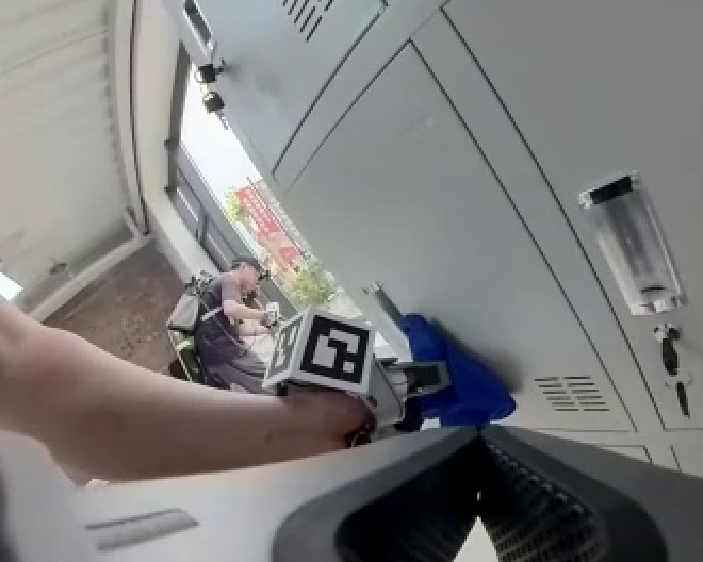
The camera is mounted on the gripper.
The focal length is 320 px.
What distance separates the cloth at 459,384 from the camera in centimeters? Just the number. 33.4
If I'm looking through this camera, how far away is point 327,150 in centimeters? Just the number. 31.0
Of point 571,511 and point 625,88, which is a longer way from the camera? point 625,88
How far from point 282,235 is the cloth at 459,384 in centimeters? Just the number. 282.6
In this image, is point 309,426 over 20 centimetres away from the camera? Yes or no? Yes.
